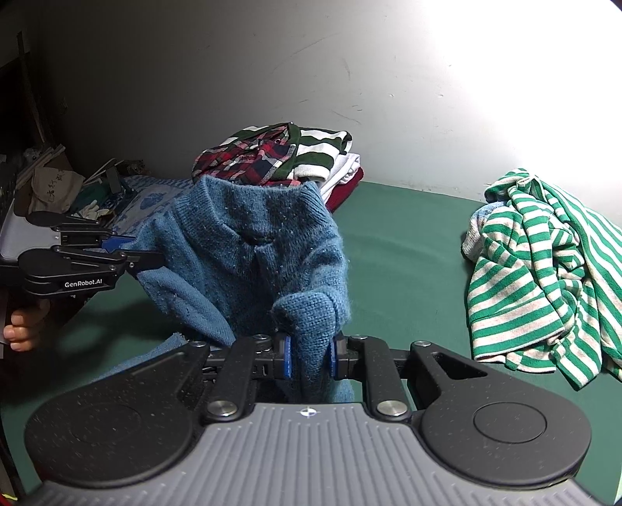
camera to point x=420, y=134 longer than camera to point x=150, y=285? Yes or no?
Yes.
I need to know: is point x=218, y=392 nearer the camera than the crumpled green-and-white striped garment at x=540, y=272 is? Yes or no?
Yes.
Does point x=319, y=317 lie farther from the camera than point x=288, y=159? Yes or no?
No.
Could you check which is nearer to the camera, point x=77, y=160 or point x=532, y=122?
point x=532, y=122
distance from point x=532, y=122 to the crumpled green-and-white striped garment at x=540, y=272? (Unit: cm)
27.3
